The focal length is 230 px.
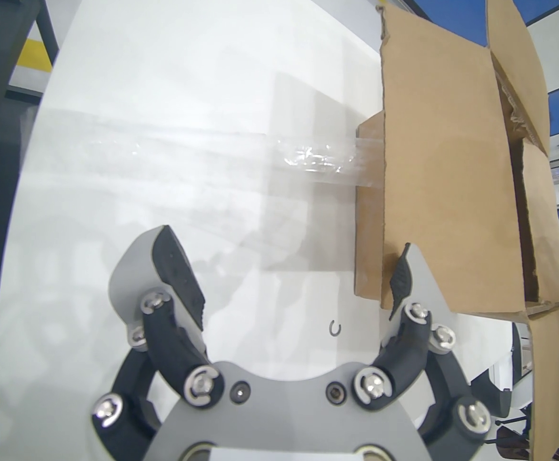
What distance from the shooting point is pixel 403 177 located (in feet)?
0.449

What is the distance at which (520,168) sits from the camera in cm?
28.2

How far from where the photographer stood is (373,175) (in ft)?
0.911

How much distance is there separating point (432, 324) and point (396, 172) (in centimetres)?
9.3

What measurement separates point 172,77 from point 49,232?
0.158m

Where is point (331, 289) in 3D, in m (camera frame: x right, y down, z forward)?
(0.061, 0.069, 0.263)

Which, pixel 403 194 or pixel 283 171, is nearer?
pixel 403 194

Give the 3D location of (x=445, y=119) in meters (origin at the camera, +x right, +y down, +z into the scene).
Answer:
(0.120, -0.080, 0.155)

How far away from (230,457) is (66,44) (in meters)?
0.269

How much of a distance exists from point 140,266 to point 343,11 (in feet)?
6.757

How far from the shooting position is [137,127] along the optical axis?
183mm

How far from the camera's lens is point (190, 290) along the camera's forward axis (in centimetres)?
10.4

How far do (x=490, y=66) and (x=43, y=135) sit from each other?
360mm

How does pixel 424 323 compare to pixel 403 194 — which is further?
pixel 403 194

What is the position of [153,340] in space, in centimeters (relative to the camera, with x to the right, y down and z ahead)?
(-4.0, 3.5, 7.1)

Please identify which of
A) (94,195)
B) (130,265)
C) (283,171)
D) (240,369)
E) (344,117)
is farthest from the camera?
(344,117)

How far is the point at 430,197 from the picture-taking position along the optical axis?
0.138 m

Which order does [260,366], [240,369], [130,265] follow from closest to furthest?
[240,369] < [130,265] < [260,366]

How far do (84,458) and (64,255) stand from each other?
0.136 meters

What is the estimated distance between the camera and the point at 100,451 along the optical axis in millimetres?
141

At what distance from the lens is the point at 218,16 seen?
230 millimetres

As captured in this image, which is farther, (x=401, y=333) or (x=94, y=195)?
(x=94, y=195)

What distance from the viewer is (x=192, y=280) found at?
4.30 inches
